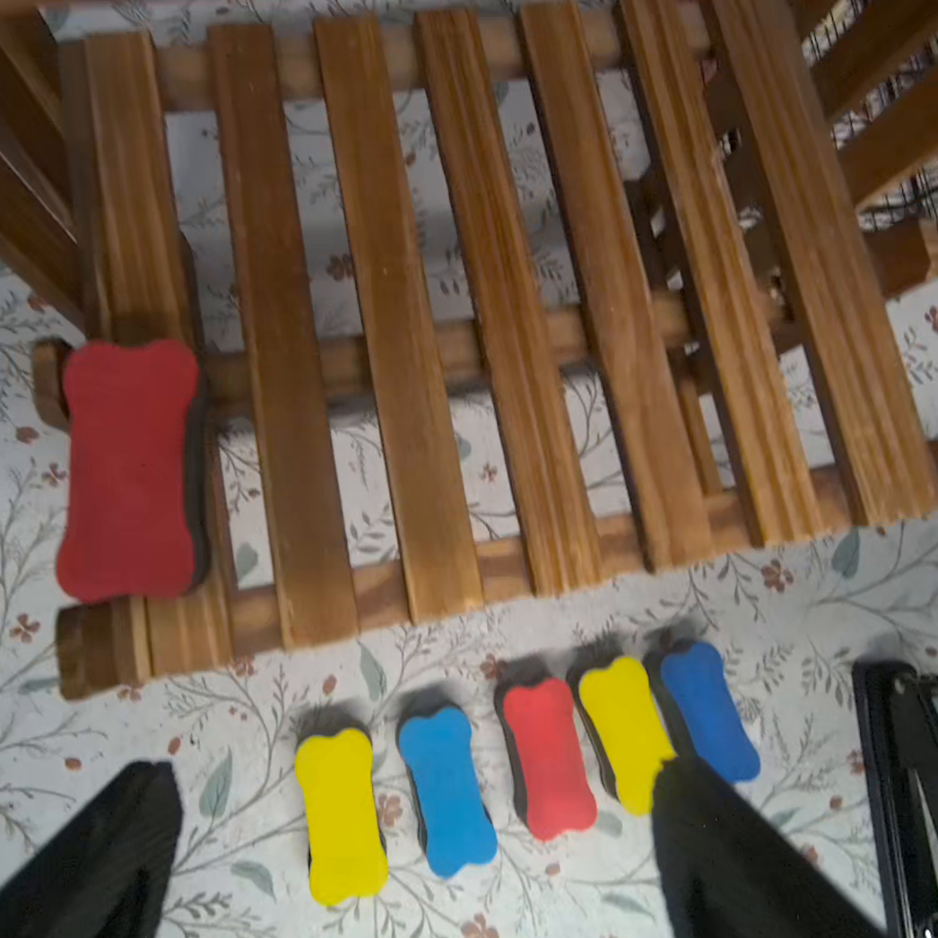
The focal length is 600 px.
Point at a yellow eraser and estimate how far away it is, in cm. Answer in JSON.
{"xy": [332, 763], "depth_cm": 29.5}
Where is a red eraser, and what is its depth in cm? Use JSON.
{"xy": [134, 550], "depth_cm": 16.4}
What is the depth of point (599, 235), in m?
0.213
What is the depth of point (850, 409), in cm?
21.2
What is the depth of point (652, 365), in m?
0.206
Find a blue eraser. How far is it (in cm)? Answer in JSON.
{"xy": [457, 834], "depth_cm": 29.4}
